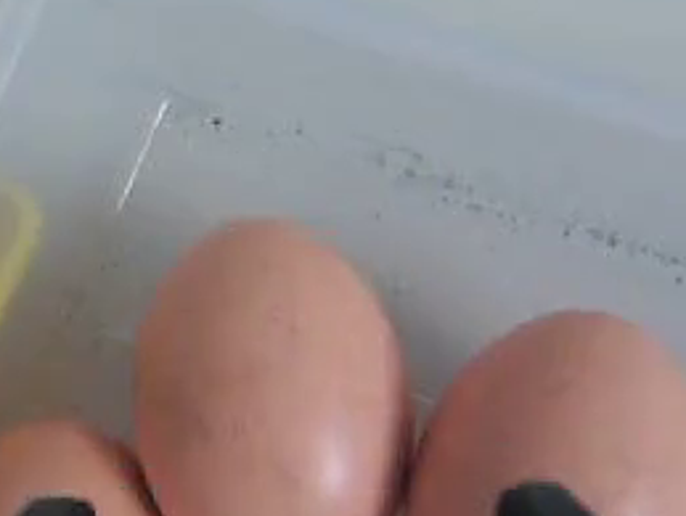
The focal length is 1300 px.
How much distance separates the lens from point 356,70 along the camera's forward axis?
0.240 m

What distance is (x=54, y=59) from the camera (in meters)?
0.245

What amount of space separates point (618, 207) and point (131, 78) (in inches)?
3.63

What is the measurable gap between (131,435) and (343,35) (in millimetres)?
82

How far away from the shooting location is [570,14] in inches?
9.36

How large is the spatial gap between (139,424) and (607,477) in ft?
0.226

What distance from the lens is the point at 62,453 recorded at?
197 millimetres

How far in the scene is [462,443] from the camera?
0.184m

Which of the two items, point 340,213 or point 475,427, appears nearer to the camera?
point 475,427

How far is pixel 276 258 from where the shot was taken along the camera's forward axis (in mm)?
192

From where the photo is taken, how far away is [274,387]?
0.605ft

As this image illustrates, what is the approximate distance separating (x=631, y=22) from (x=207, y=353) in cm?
10.3

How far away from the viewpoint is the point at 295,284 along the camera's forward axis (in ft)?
0.622

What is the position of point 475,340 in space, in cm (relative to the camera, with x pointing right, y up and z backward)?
(2.3, -1.4, -22.8)

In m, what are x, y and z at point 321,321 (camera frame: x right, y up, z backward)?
(-0.003, -0.009, -0.188)

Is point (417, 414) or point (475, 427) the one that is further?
point (417, 414)

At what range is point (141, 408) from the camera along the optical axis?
19.6 cm

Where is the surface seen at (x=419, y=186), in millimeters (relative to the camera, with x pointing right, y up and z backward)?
(14, 13, -234)

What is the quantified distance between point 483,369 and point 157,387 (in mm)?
48
